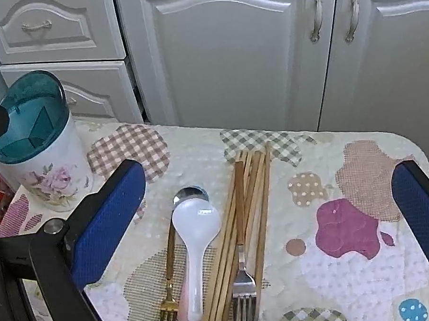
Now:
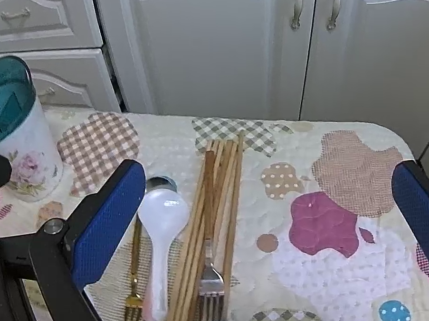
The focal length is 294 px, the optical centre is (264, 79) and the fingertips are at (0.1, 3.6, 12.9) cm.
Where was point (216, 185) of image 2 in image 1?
[246, 194]
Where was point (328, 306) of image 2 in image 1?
[352, 304]
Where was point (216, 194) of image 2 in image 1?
[247, 202]
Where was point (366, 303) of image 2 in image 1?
[386, 301]
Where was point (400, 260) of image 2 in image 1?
[417, 261]
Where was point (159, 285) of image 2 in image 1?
[194, 289]
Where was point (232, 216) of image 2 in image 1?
[262, 223]
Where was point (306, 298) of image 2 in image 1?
[331, 298]
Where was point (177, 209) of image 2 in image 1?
[209, 217]
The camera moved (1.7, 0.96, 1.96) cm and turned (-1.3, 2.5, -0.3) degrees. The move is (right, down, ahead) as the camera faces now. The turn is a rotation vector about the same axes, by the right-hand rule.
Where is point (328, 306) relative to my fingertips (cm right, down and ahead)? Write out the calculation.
Same point in image 1: (352, 304)
Lens distortion: too large to triangulate
Estimated depth ≈ 20.1 cm
Right of the camera ≈ 5.7 cm
Down from the camera ≈ 20.4 cm
Offset = (right, down, depth) − fingertips = (5.7, 20.4, 20.1) − (0.1, 3.6, 12.9) = (5.6, 16.8, 7.2) cm
If I closed now, would that point be between the fingertips? no
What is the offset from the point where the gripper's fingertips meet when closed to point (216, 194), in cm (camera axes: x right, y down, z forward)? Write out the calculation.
Same point in image 1: (247, 202)
Lens distortion: too large to triangulate
Estimated depth ≈ 29.9 cm
Right of the camera ≈ -5.2 cm
Down from the camera ≈ 12.5 cm
Offset = (right, down, depth) − fingertips = (-5.2, 12.5, 29.9) − (0.1, 3.6, 12.9) = (-5.3, 8.9, 17.0) cm
If I closed now, would that point be between the fingertips? no
